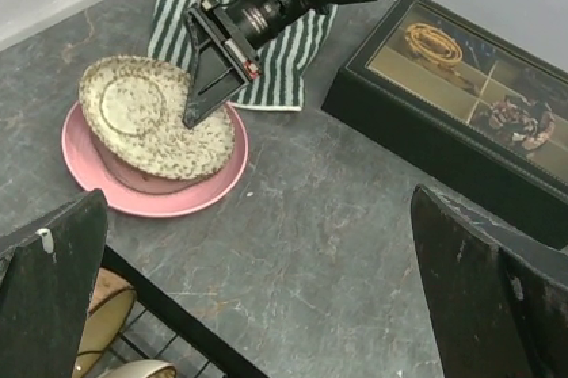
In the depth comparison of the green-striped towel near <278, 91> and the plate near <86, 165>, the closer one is the plate.
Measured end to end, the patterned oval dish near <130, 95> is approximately 16.5 centimeters.
